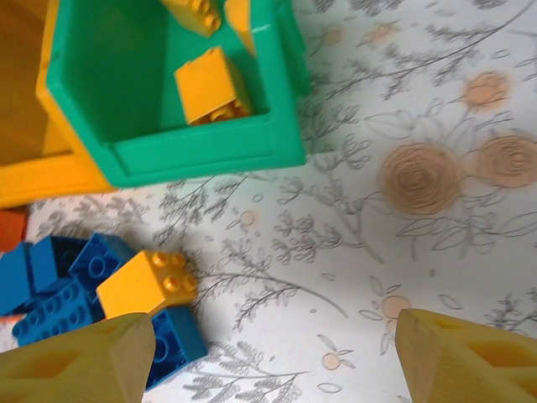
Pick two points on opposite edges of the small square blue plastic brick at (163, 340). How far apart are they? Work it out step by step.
Physical size: about 3.0 cm
Edge pixels: (152, 319), (178, 370)
Size in the image = sqrt((178 - 152)^2 + (370 - 319)^2) = 57 px
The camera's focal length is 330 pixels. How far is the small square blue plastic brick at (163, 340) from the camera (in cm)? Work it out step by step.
Distance from the camera = focal length * physical size / size in the image = 330 * 3.0 / 57 = 17.4 cm
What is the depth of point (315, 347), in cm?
16.8
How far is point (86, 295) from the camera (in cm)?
20.5
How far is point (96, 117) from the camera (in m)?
0.18
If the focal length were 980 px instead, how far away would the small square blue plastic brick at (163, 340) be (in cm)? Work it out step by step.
Distance from the camera = focal length * physical size / size in the image = 980 * 3.0 / 57 = 51.6 cm
